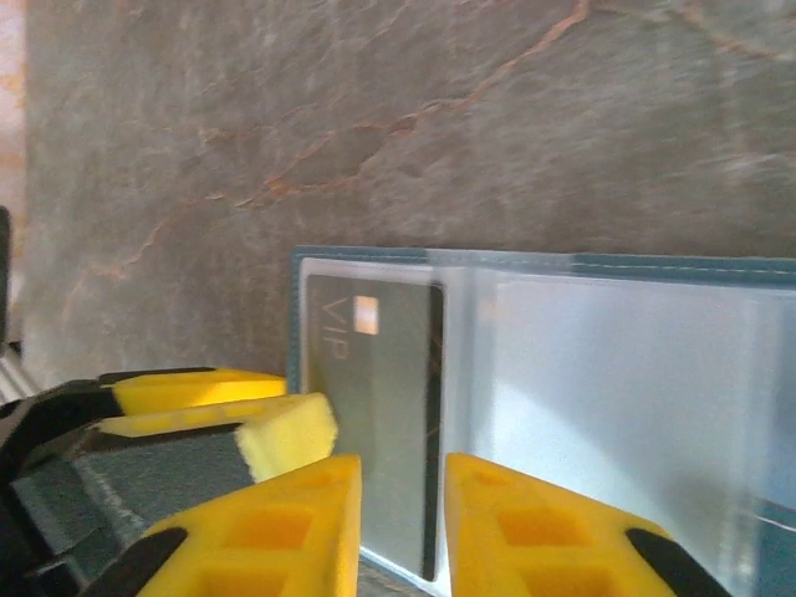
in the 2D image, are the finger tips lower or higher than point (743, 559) higher
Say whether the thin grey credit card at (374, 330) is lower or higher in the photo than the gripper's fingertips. higher
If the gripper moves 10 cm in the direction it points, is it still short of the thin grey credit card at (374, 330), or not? no
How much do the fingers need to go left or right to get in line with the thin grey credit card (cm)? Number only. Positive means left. 0.9
